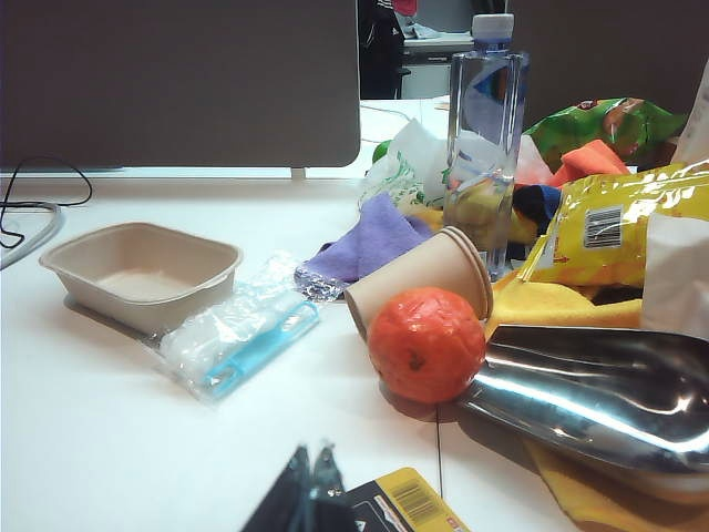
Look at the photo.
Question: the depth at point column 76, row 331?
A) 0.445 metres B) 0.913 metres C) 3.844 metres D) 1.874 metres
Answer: A) 0.445 metres

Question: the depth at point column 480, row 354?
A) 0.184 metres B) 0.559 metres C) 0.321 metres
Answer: C) 0.321 metres

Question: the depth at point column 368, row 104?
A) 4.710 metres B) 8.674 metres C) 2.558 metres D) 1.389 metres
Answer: D) 1.389 metres

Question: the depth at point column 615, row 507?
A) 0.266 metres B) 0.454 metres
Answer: A) 0.266 metres

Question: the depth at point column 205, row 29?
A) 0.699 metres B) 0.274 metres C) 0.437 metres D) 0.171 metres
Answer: A) 0.699 metres

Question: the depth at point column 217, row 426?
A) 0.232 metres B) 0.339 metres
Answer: B) 0.339 metres

